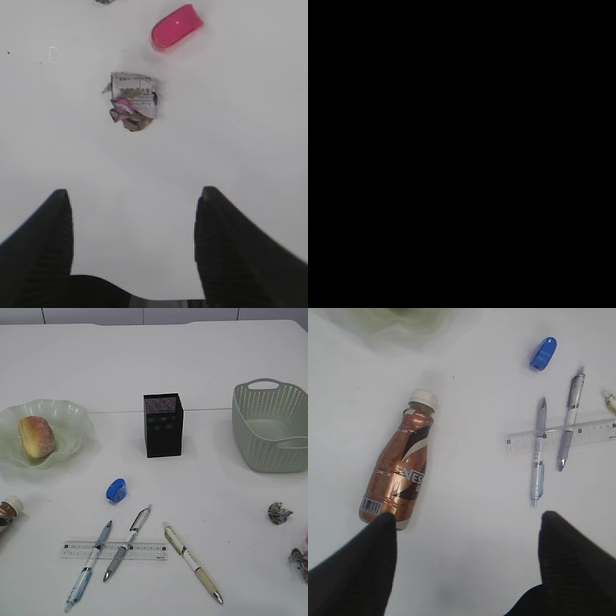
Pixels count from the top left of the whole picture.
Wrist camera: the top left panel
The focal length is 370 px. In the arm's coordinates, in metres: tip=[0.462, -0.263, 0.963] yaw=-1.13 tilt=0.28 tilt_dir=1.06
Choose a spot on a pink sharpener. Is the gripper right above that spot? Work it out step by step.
Pink sharpener: at (176, 27)
Going straight down, the gripper lands at: (164, 110)
Offset right in the picture ≈ 0.008 m
Offset up in the picture ≈ 0.064 m
Picture right, in the arm's axes = (cos(yaw), sin(yaw)) = (cos(-1.13), sin(-1.13)) = (0.427, -0.904)
Picture up, in the arm's axes = (-sin(yaw), cos(yaw)) = (0.904, 0.427)
Move = offset right × picture right + offset up × picture up = 0.008 × (0.427, -0.904) + 0.064 × (0.904, 0.427) = (0.061, 0.020) m
Target = tip + move = (0.462, -0.263) + (0.061, 0.020) = (0.523, -0.243) m
Length of the move = √(0.061² + 0.020²) = 0.064 m
Lined up (within 0.02 m)? 0.064 ≥ 0.02, so no
